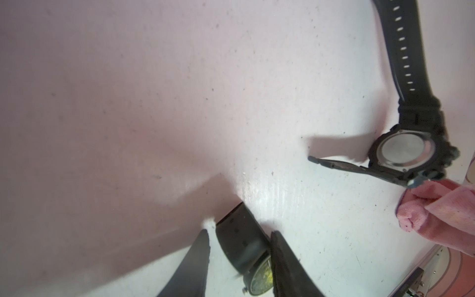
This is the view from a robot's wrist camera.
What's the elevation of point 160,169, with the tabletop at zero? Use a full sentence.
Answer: Measured up from the tabletop, point 160,169 is at 0.000m.
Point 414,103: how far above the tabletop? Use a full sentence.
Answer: Point 414,103 is 0.020m above the tabletop.
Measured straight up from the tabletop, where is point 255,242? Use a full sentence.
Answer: Measured up from the tabletop, point 255,242 is at 0.023m.
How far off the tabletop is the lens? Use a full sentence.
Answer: The camera is 0.083m above the tabletop.
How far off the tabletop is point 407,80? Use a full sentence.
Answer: Measured up from the tabletop, point 407,80 is at 0.017m.
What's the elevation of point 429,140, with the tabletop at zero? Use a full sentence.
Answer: Relative to the tabletop, the height of point 429,140 is 0.036m.
